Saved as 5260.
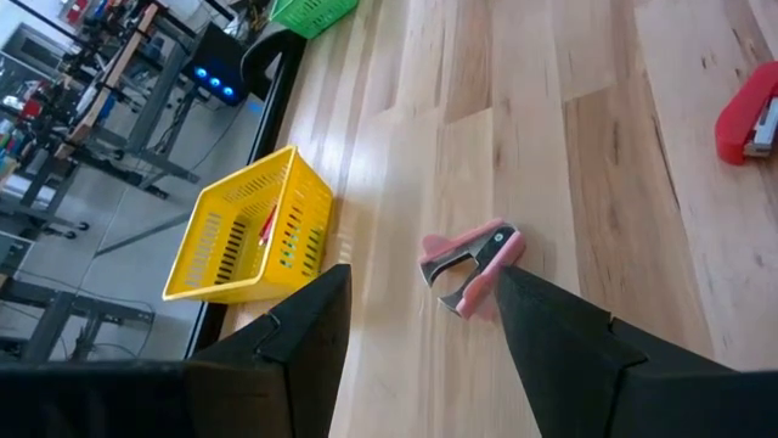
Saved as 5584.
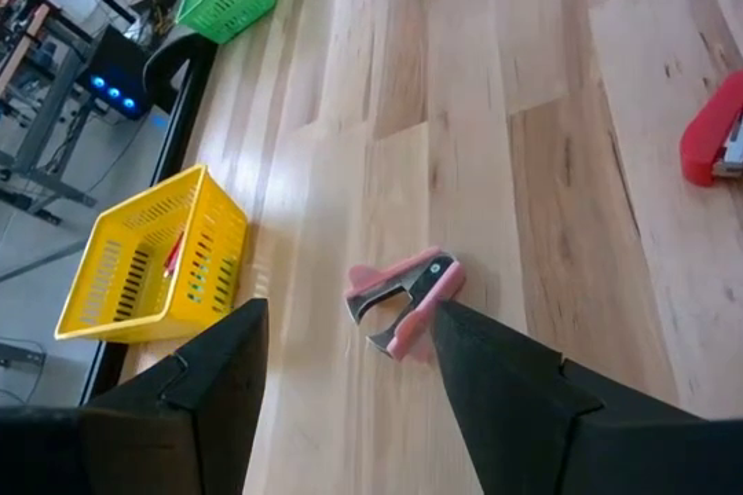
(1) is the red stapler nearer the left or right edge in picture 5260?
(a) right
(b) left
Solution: (a) right
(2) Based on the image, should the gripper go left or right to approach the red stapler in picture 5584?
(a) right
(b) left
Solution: (a) right
